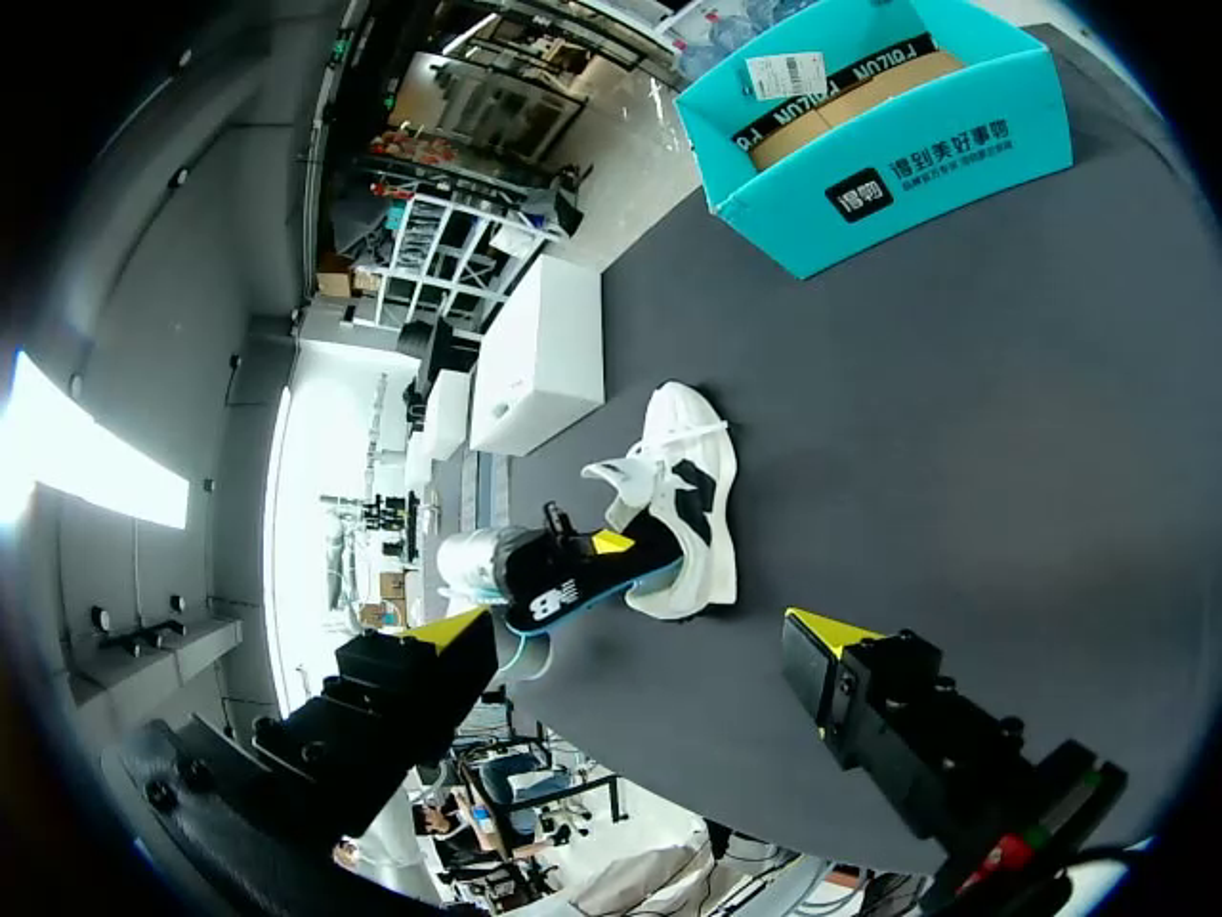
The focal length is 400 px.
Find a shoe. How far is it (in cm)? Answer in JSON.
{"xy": [676, 476], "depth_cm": 43.7}
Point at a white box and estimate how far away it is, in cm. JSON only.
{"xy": [541, 352], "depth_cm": 63.3}
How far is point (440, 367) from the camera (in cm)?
330.5
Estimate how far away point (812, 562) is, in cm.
37.1
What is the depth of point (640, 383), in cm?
62.9
